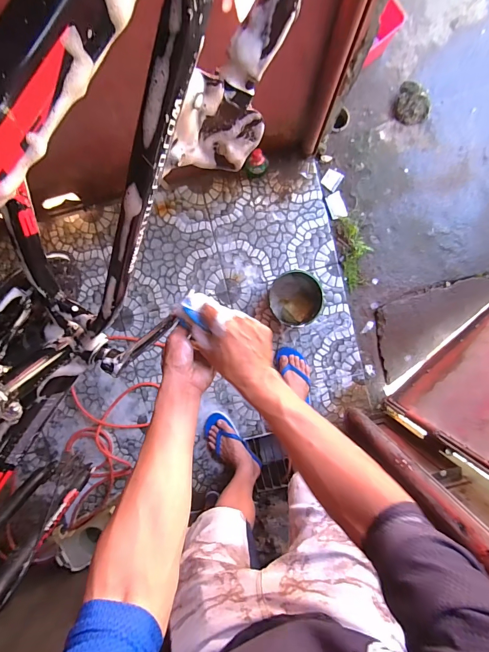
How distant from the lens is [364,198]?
1.21 metres

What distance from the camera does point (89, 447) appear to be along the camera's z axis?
1.25 metres

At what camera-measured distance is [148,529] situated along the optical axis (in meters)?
0.35

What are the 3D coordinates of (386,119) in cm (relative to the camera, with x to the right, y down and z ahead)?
(51.0, -74.3, 120.0)

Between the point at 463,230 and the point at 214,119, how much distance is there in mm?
1304

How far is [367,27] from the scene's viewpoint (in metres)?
0.69

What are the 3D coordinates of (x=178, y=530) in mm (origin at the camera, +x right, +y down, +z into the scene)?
(-73, 226, 367)

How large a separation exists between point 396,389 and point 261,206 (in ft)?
2.69

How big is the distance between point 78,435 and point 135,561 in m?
1.07

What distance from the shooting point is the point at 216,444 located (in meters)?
1.21

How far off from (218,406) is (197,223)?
0.68 m

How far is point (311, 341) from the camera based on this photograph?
1213mm

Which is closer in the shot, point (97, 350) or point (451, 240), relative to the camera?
point (97, 350)

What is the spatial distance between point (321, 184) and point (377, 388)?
778mm

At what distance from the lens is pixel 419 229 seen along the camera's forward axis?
4.018 feet

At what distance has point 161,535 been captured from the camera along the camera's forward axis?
0.35 metres

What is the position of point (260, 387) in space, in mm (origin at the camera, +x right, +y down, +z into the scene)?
(21, 83, 447)

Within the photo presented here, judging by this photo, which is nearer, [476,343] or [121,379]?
[476,343]

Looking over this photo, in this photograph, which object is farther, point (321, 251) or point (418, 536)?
point (321, 251)

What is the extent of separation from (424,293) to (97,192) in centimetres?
122.7

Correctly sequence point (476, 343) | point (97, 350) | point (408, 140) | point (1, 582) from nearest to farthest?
point (97, 350) < point (1, 582) < point (476, 343) < point (408, 140)

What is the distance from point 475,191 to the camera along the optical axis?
3.939 ft

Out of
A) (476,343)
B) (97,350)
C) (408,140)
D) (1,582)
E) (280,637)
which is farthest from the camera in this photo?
(408,140)
